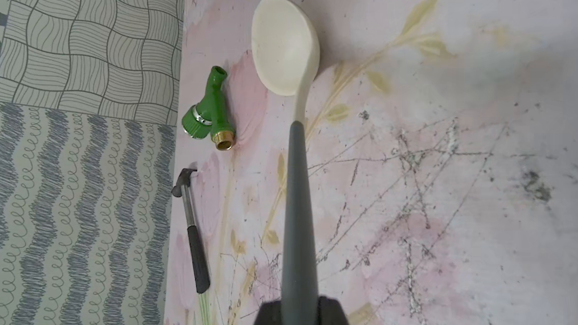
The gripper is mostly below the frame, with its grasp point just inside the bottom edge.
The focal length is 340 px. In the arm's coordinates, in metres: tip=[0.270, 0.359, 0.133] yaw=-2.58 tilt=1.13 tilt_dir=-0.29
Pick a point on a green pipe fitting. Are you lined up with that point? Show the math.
Green pipe fitting: pixel (207, 117)
Spot straight below the gripper: (502, 285)
Error right in the picture ≈ -0.314 m
Error up in the picture ≈ 0.148 m
Picture right, in the arm's axes = (cos(yaw), sin(yaw)) = (cos(-2.58), sin(-2.58)) = (-0.846, -0.533)
Picture up, in the arm's axes = (-sin(yaw), cos(yaw)) = (0.533, -0.846)
Move = error right × picture right + error up × picture up = -0.314 × (-0.846, -0.533) + 0.148 × (0.533, -0.846) = (0.345, 0.042) m
New position = tip + move = (0.270, 0.359) + (0.345, 0.042) = (0.615, 0.401) m
Length of the move = √(0.345² + 0.042²) = 0.348 m
Lined up (within 0.02 m)? 0.348 ≥ 0.02, so no
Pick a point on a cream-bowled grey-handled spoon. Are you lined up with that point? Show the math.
Cream-bowled grey-handled spoon: pixel (282, 34)
Spot straight below the gripper: (502, 285)
Error right in the picture ≈ -0.129 m
Error up in the picture ≈ 0.167 m
Picture right, in the arm's axes = (cos(yaw), sin(yaw)) = (cos(-2.58), sin(-2.58)) = (-0.846, -0.533)
Picture up, in the arm's axes = (-sin(yaw), cos(yaw)) = (0.533, -0.846)
Move = error right × picture right + error up × picture up = -0.129 × (-0.846, -0.533) + 0.167 × (0.533, -0.846) = (0.198, -0.073) m
New position = tip + move = (0.270, 0.359) + (0.198, -0.073) = (0.468, 0.286) m
Length of the move = √(0.198² + (-0.073)²) = 0.211 m
Lined up (within 0.02 m)? 0.211 ≥ 0.02, so no
